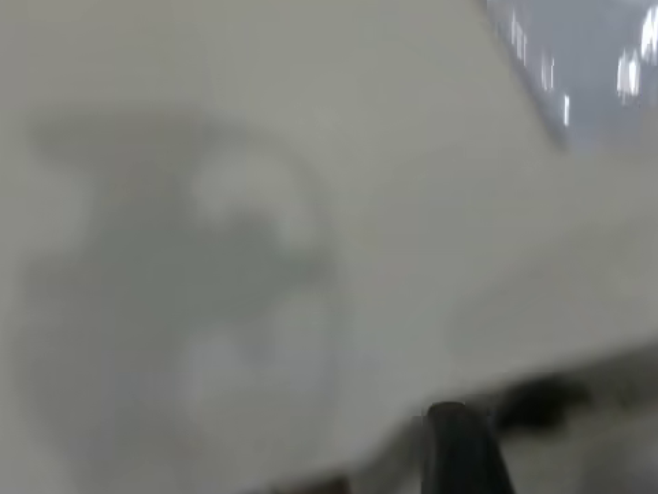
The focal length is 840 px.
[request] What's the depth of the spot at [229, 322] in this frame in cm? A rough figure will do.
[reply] Its depth is about 47 cm.
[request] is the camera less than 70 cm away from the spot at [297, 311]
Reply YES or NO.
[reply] YES
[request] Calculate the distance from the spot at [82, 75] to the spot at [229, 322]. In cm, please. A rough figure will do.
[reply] About 16 cm apart.
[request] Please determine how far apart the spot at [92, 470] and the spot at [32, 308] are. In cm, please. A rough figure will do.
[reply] Straight line: 10 cm.
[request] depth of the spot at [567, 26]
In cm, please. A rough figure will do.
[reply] 49 cm, roughly.
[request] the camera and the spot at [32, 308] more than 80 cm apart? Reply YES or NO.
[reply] NO
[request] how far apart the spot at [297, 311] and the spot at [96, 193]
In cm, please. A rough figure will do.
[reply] It's about 13 cm.
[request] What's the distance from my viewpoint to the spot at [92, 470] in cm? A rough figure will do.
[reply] Close to 47 cm.
